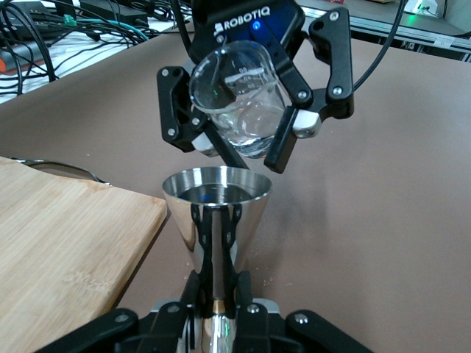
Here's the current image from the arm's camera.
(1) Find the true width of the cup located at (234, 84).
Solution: 6.3 cm.
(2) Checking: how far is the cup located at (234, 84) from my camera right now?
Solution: 17.6 cm.
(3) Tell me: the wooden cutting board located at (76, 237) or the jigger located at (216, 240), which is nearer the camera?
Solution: The jigger.
